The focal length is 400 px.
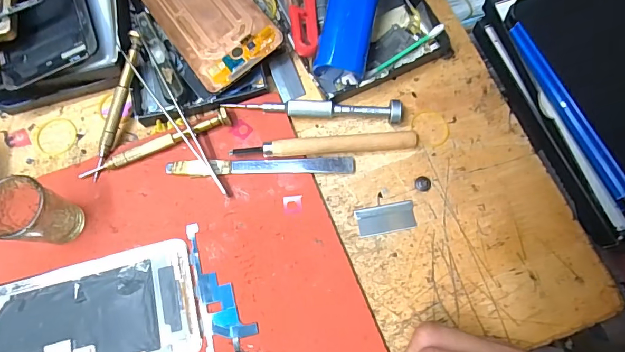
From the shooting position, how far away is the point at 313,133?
28.8 cm

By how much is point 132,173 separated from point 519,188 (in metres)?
0.265

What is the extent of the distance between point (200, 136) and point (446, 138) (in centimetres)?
17.6

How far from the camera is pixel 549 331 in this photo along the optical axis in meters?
0.239

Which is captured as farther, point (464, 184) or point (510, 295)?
point (464, 184)

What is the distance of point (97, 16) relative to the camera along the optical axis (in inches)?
11.23

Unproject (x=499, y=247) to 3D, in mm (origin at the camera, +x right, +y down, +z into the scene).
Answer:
(121, 46, 257)

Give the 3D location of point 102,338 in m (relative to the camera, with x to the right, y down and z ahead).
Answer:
(-0.129, 0.099, 0.242)

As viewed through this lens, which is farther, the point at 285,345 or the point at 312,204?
the point at 312,204

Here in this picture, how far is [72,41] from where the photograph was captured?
0.881 ft

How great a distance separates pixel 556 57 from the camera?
0.333 meters

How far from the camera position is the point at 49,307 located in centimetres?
24.8

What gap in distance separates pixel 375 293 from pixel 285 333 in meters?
0.061

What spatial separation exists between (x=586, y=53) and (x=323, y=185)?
23.8 cm

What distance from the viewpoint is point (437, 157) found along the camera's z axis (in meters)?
0.279

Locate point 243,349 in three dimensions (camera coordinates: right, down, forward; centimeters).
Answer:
(-4.1, 10.4, 23.9)

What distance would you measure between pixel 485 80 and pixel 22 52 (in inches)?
12.93

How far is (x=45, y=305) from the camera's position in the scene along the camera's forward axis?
0.249 meters

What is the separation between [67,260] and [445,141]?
0.880 feet

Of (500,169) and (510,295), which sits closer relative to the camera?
(510,295)

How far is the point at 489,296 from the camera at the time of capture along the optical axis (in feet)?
0.814
